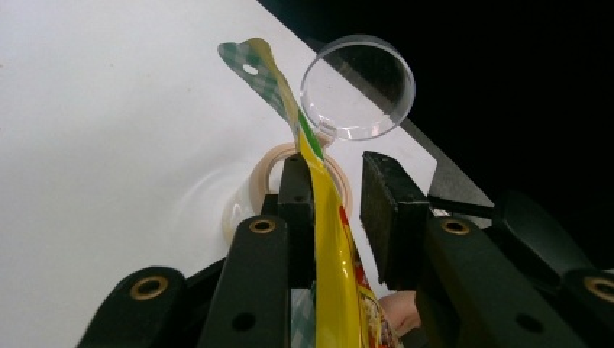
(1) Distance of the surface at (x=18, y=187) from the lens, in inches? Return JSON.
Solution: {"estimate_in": 9.0}
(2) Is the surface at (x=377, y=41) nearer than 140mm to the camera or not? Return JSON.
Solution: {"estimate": false}
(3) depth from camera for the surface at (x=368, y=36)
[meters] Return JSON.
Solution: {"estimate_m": 0.203}
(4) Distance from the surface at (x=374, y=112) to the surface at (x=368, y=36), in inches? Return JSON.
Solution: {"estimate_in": 2.2}
